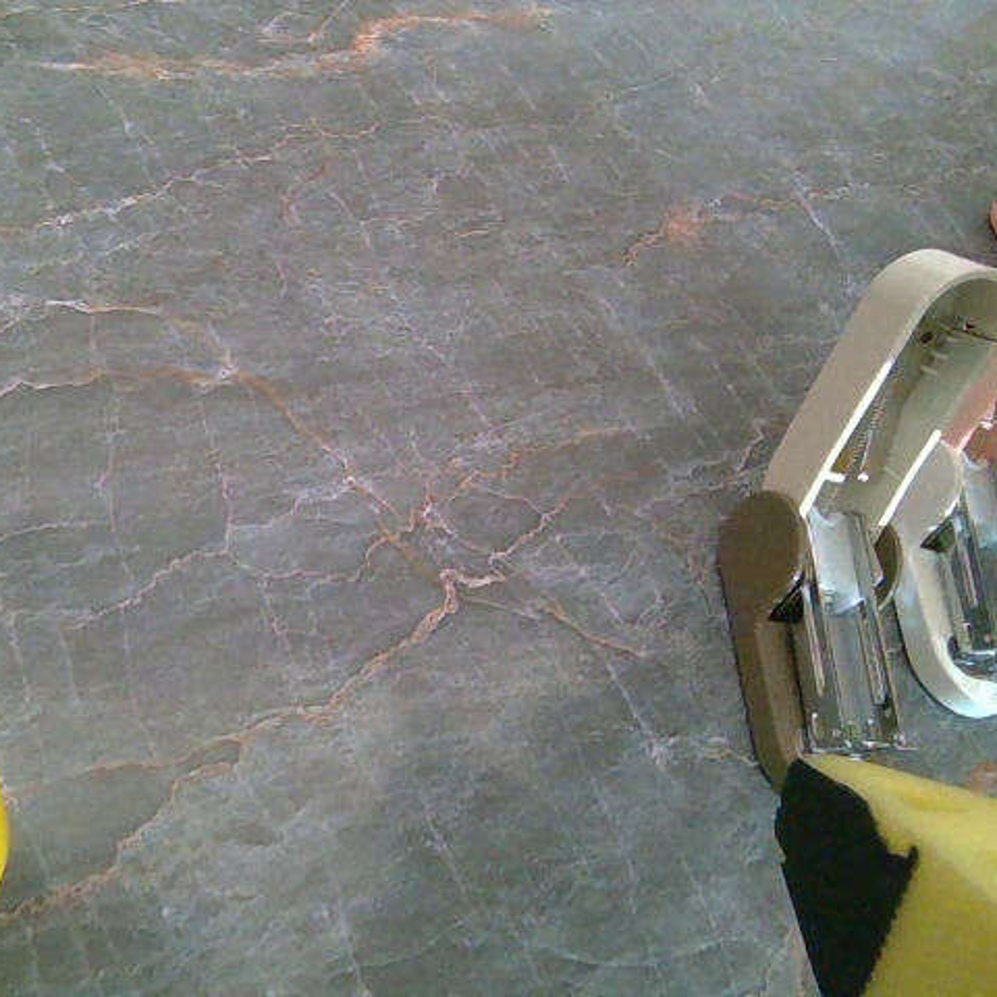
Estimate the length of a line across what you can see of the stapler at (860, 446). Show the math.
Real size ≈ 10.9 cm
Edge pixels: (776, 783), (909, 253)
Size in the image = √((909 − 776)² + (783 − 253)²) = 546 px
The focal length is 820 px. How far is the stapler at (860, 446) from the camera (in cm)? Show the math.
Depth = focal length × real size ÷ size in the image = 820 × 10.9 ÷ 546 = 16.4 cm
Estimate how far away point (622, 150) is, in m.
0.262
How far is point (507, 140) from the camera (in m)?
0.248
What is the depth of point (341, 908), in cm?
13.4
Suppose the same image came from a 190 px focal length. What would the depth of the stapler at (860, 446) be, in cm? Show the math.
Depth = focal length × real size ÷ size in the image = 190 × 10.9 ÷ 546 = 3.8 cm
